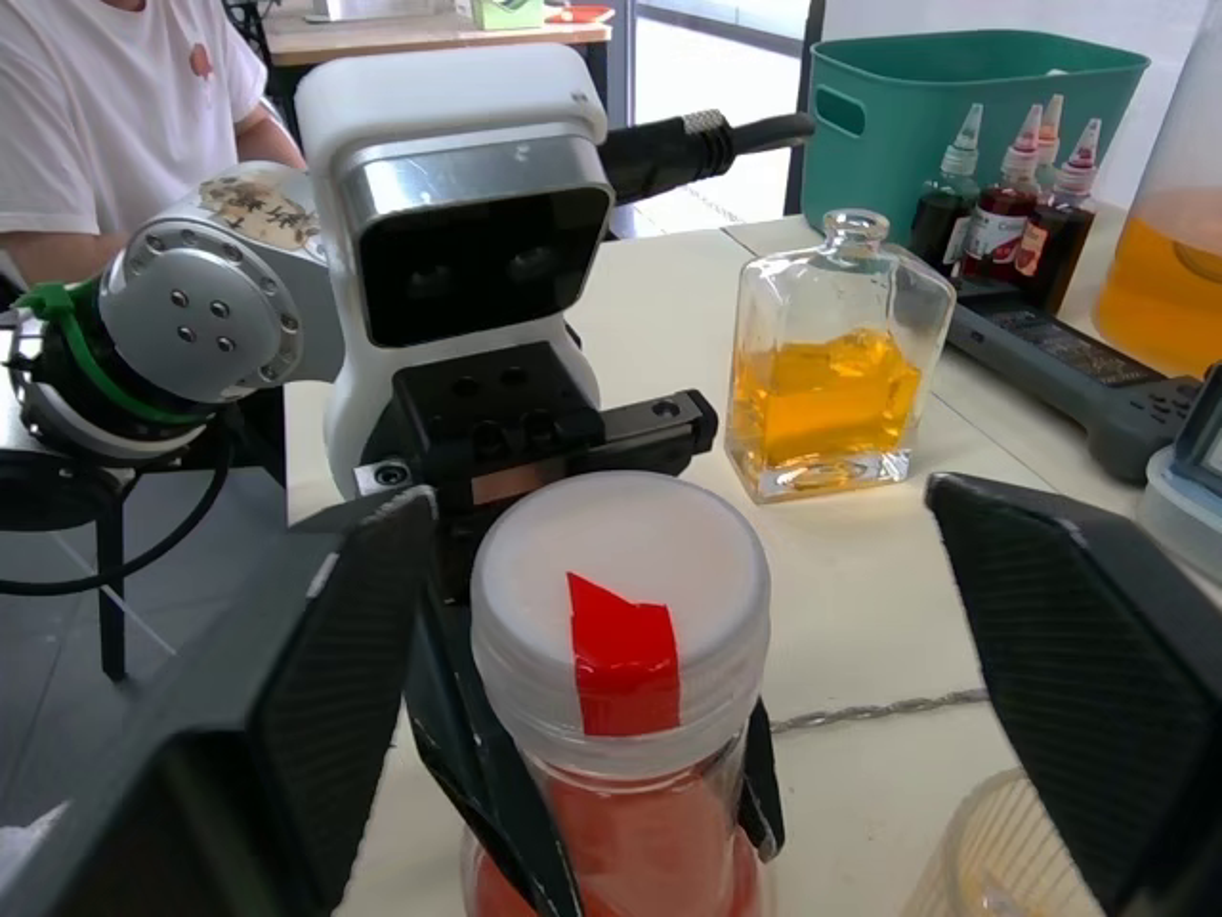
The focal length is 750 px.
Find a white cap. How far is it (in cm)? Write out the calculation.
Pixel: (655, 539)
Opposite edges: (472, 625), (768, 625)
Apparent size = 768 - 472 = 296 px
Physical size ~ 3.8 cm
Distance from the camera = focal length * physical size / apparent size = 750 * 3.8 / 296 = 9.6 cm
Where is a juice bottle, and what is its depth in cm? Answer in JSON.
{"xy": [1159, 304], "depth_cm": 48.8}
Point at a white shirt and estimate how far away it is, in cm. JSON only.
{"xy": [125, 104], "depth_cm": 86.4}
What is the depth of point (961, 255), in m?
0.551
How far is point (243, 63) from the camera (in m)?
1.111
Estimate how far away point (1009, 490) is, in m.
0.088
